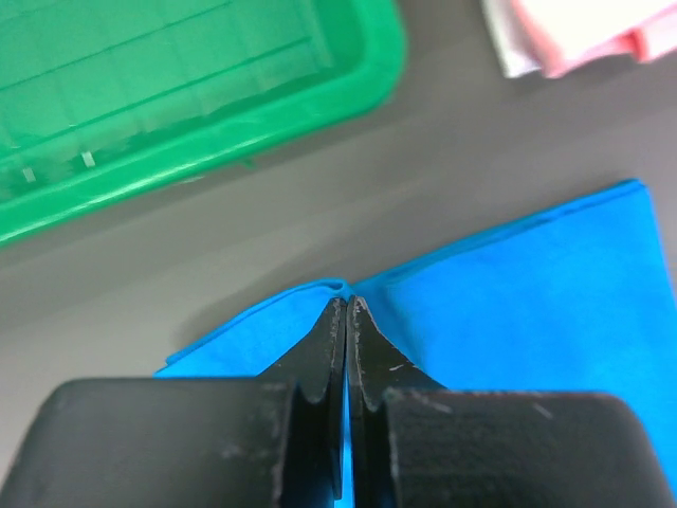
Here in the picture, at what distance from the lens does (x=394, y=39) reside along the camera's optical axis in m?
0.120

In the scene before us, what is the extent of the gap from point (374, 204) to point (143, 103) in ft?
0.364

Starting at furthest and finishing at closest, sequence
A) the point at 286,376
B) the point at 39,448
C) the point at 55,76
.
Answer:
1. the point at 55,76
2. the point at 286,376
3. the point at 39,448

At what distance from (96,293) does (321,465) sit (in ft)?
0.560

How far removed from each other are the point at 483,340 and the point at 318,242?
89mm

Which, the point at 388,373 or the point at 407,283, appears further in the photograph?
the point at 407,283

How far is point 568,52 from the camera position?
123mm

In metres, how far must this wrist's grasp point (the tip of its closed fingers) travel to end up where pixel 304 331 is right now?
0.043

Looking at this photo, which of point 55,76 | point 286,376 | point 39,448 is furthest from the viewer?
point 55,76

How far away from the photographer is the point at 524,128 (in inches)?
7.25

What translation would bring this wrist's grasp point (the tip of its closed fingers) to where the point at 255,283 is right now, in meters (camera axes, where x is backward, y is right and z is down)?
(-0.040, -0.041, -0.006)

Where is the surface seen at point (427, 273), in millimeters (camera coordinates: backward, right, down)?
(-187, 38, 9)

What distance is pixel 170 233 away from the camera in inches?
7.33

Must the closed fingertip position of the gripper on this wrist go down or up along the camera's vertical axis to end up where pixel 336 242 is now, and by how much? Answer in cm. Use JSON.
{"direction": "up", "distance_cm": 2.4}

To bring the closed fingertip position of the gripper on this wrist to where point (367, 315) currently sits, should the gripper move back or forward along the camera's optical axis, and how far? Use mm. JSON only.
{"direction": "back", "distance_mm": 26}

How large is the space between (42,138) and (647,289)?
28.0 centimetres

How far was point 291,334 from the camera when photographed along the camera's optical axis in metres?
0.185

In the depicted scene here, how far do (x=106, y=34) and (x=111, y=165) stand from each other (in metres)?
0.091

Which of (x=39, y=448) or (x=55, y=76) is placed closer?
(x=39, y=448)

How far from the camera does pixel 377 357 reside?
9.0cm

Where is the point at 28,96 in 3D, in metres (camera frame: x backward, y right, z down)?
(-0.177, -0.137, -0.068)

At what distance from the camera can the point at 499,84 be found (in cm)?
18.2

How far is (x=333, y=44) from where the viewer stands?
174 millimetres

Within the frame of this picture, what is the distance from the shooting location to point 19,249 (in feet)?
0.610

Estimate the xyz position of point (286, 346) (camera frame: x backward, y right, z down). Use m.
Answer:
(-0.185, -0.026, 0.041)

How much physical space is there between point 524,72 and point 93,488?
20.2 centimetres

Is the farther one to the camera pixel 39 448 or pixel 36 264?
pixel 36 264
